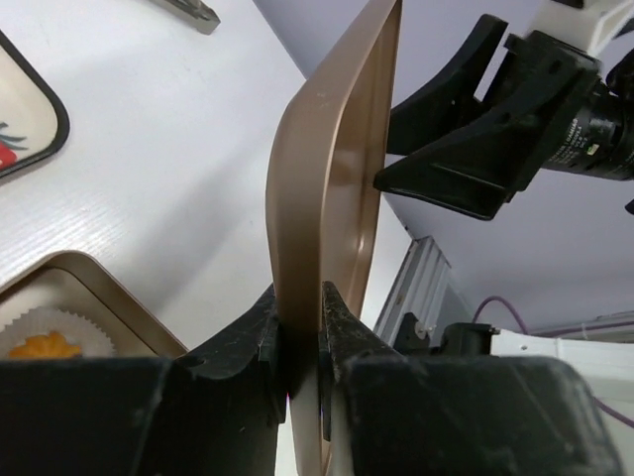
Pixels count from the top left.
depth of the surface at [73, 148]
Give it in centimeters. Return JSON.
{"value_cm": 34.0}
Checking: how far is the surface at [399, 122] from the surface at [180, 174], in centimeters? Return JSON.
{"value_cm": 24.9}
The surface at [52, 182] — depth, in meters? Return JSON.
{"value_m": 0.320}
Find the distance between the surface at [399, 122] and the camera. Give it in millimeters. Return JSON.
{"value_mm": 272}
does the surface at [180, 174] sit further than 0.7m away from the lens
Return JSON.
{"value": false}
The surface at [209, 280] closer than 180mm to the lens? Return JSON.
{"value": false}
